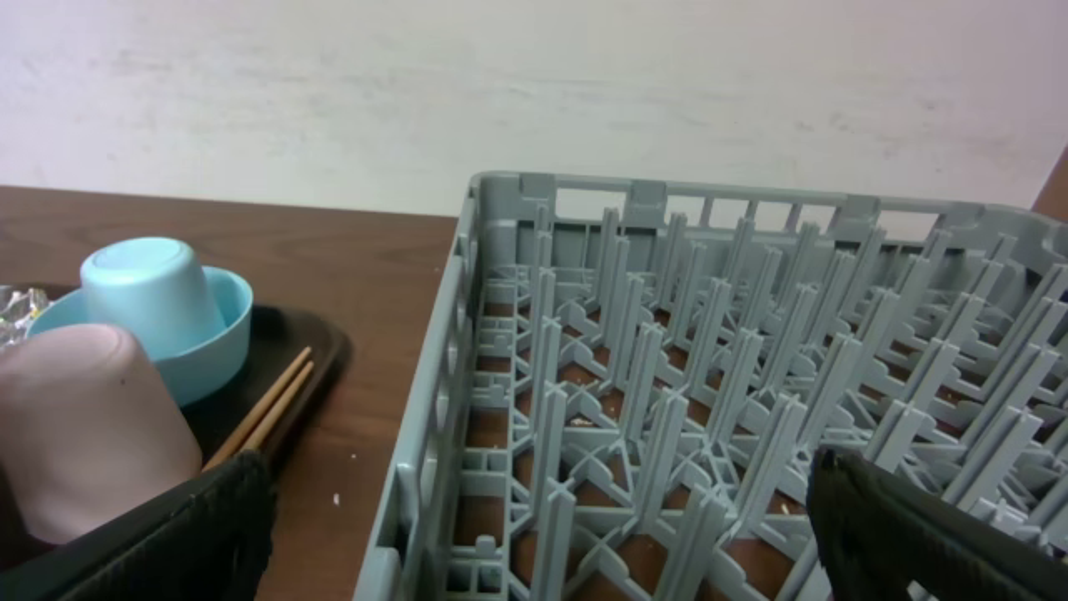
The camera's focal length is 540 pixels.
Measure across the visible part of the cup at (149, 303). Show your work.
Real span ≈ 7.4 cm
Edge pixels: (124, 241), (171, 355)
Span in pixels = sqrt((171 - 124)^2 + (355 - 241)^2) = 123 px
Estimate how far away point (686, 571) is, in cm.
21.8
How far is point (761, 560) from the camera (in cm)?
25.7
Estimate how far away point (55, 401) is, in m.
0.217
